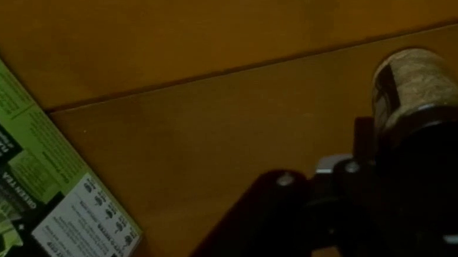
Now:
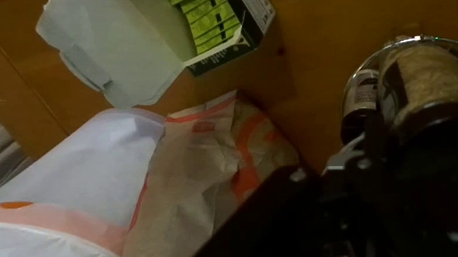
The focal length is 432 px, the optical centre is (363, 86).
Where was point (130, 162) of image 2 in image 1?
out of view
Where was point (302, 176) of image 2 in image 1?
on the gripper
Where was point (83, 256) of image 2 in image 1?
out of view
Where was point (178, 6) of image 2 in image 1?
out of view
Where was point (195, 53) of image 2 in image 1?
out of view
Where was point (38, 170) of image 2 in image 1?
out of view
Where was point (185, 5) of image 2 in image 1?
out of view
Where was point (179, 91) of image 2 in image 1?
out of view
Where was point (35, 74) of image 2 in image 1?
out of view
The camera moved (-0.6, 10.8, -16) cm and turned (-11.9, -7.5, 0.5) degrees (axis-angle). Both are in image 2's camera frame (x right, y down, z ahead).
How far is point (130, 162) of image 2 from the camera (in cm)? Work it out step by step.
Match in image 1: out of view, so can't triangulate
Estimated depth: about 45.6 cm
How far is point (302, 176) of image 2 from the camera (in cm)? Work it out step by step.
Match in image 1: it moves with the camera, so can't triangulate
Estimated depth: about 11.6 cm
